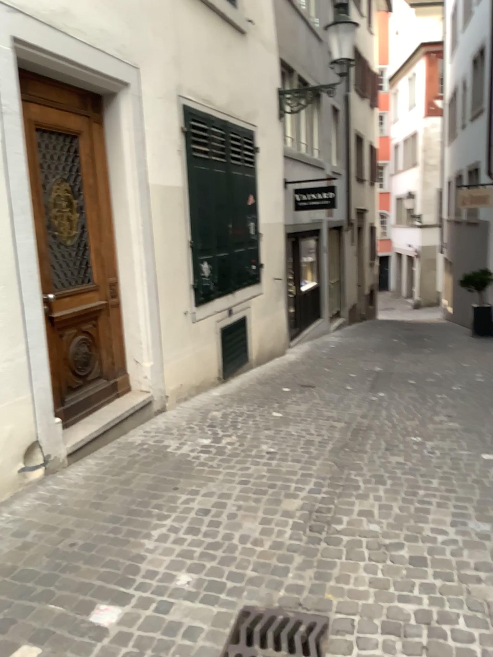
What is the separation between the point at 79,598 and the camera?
7.80ft

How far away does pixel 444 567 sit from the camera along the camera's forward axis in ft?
8.10

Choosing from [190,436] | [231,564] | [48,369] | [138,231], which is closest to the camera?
[231,564]

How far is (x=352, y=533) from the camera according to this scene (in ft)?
9.22

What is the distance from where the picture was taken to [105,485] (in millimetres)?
3465

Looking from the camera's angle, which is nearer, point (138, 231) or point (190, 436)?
point (190, 436)

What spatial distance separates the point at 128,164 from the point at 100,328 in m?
1.42

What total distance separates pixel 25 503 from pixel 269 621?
1720 millimetres

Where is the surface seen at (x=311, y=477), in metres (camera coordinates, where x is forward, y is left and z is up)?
(3.55, -0.41, -0.99)

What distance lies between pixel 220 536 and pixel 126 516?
59 centimetres

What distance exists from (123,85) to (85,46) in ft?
1.82

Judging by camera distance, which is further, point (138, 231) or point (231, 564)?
point (138, 231)

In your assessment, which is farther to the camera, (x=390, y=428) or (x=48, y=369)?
(x=390, y=428)

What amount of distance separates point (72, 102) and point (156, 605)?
356 centimetres

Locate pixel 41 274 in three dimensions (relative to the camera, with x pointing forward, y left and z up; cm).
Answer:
(375, 143, 36)

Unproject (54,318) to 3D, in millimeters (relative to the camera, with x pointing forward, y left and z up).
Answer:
(3990, 1425, 61)

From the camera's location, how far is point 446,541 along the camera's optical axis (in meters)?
2.68

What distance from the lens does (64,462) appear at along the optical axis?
3.75m

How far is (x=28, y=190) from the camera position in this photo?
3359 mm

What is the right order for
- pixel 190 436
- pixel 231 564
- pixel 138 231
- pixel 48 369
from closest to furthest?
pixel 231 564, pixel 48 369, pixel 190 436, pixel 138 231

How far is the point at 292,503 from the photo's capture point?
10.5 ft

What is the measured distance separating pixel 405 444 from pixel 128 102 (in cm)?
356

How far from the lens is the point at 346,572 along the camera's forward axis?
2496 mm
